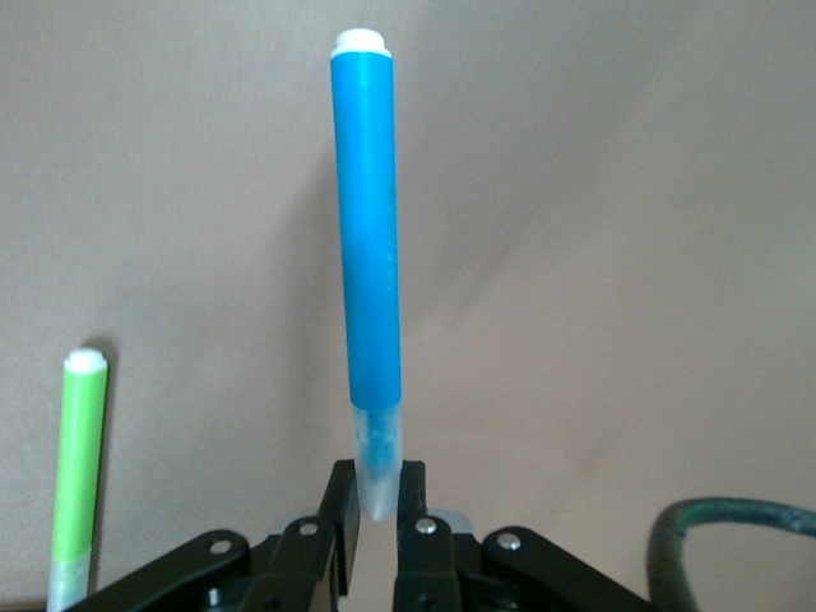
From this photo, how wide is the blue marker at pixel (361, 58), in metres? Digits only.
0.014
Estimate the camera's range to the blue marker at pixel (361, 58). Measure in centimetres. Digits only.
11.4
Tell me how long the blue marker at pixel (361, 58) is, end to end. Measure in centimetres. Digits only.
13.3
